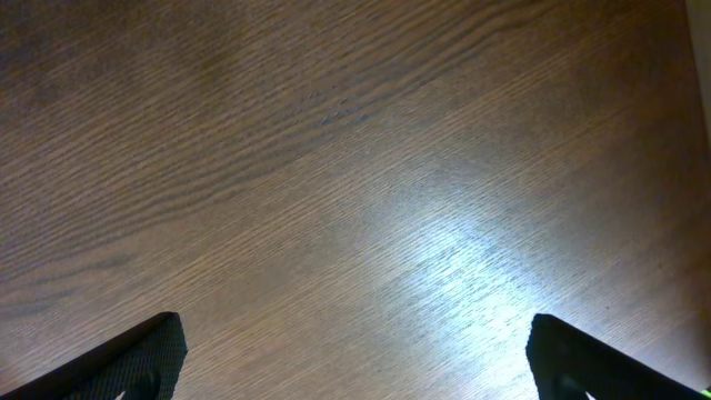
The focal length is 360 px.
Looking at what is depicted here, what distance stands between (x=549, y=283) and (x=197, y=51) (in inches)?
11.00

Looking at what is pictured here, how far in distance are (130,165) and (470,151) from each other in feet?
0.65

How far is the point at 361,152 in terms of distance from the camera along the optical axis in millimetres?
214

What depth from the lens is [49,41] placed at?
170 mm

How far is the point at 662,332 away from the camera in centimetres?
30.8

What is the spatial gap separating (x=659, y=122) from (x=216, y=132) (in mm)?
294

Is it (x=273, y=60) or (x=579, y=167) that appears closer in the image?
(x=273, y=60)

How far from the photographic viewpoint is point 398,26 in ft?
0.65

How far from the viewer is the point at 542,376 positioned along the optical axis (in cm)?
8.7

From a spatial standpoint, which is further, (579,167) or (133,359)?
(579,167)

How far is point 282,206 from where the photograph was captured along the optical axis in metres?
0.21

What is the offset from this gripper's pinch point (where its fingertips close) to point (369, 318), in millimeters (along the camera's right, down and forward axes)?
(12, 47, 151)

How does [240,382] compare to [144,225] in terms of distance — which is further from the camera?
[240,382]

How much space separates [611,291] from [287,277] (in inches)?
10.00

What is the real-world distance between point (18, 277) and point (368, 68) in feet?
0.74

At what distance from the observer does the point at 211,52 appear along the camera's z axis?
7.27 inches

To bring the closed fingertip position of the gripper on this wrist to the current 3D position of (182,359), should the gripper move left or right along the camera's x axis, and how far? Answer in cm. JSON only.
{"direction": "left", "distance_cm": 4.6}

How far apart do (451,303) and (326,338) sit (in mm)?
91

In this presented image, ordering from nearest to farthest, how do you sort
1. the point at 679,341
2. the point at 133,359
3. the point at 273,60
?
the point at 133,359 → the point at 273,60 → the point at 679,341

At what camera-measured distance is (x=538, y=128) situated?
0.23 metres

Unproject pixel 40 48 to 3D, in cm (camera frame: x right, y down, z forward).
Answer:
(-14.8, -7.2, 17.0)

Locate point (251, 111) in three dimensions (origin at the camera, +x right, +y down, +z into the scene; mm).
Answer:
(-55, -47, 196)

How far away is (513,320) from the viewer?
271mm

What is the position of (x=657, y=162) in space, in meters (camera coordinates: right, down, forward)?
(0.220, -0.026, 0.258)

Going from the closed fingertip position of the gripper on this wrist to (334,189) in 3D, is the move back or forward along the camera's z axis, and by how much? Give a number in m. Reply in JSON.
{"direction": "forward", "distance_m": 0.122}

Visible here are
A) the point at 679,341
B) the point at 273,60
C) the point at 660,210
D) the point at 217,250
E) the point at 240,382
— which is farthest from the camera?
the point at 679,341

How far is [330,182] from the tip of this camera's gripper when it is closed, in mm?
129
